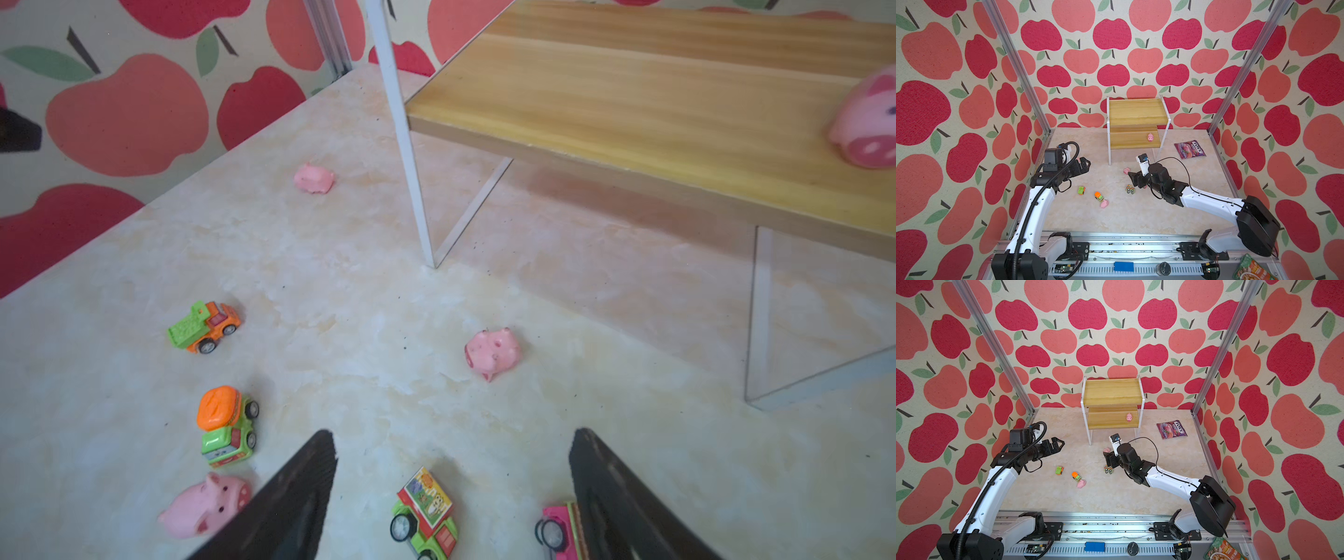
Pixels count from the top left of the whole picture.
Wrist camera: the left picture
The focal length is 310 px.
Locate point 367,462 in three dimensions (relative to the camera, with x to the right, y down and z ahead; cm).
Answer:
(-6.4, 14.0, 23.8)

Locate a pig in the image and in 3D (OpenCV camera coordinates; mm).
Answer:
(492, 357), at (32, 66, 243)

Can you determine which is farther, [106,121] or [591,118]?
[106,121]

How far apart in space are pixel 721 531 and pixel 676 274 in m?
0.19

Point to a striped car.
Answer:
[426, 515]

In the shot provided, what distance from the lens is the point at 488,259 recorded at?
1.098 ft

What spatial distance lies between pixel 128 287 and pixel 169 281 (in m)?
0.05

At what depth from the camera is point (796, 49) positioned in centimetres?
19.9

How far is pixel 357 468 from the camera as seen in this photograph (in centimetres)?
23.7

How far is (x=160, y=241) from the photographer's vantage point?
0.40 m

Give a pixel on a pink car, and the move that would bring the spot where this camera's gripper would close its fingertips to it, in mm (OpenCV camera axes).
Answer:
(557,531), offset (62, 94, 88)

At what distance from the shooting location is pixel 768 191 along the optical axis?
0.14 meters

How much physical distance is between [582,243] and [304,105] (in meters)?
0.54

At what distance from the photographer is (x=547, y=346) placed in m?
0.28

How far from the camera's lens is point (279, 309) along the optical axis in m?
0.33

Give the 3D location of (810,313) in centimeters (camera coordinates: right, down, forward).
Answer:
(30.4, 3.9, 26.6)

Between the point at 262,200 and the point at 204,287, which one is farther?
the point at 262,200

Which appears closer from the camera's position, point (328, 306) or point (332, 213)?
point (328, 306)

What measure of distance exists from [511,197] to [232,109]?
0.52 m

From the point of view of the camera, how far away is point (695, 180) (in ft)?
0.48
